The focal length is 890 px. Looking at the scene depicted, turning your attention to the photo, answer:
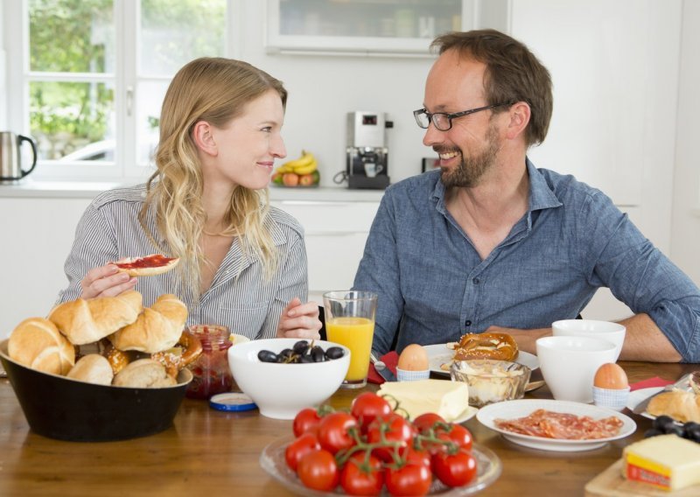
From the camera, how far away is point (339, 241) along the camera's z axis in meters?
4.02

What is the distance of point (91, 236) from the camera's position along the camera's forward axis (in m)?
2.04

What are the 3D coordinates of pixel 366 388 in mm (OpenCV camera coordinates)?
(28, 242, 1551)

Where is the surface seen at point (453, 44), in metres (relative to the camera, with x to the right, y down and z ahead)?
(0.26, -0.51, 2.23)

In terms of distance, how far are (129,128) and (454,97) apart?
2.88 meters

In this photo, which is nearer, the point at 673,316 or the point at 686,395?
the point at 686,395

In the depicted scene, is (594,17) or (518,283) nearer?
(518,283)

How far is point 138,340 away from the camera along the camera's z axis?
1.27 m

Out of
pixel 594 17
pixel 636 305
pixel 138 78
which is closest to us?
pixel 636 305

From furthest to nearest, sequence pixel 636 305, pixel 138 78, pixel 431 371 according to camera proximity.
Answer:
pixel 138 78, pixel 636 305, pixel 431 371

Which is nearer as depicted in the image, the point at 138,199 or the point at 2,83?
the point at 138,199

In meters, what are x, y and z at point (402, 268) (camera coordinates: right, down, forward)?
(0.13, 0.05, 2.20)

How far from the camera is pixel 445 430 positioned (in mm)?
1029

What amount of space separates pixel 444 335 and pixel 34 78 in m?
3.27

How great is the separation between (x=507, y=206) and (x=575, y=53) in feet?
6.53

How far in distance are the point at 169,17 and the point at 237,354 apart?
365cm

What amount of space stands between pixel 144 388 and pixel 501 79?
1.33 m

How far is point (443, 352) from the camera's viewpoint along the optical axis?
5.68 feet

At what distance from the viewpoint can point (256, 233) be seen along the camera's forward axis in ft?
7.11

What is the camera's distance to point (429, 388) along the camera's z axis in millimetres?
1271

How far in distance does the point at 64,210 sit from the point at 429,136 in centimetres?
225

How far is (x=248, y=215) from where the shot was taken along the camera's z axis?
2.20m

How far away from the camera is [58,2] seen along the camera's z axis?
15.1ft
